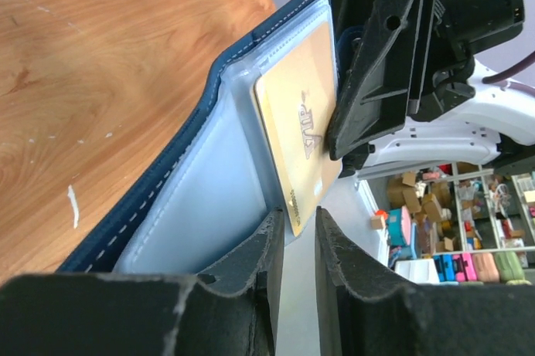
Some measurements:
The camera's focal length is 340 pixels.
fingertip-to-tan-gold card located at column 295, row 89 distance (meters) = 0.054
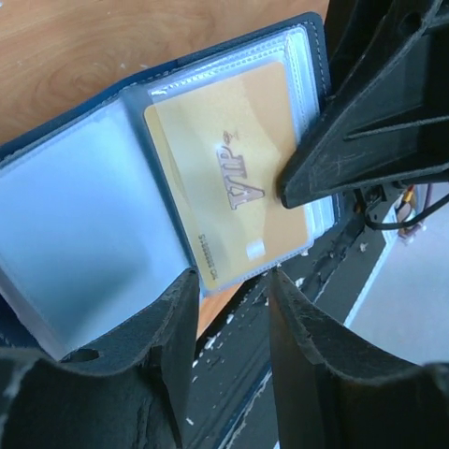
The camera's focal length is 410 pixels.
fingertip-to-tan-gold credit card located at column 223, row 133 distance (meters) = 0.053
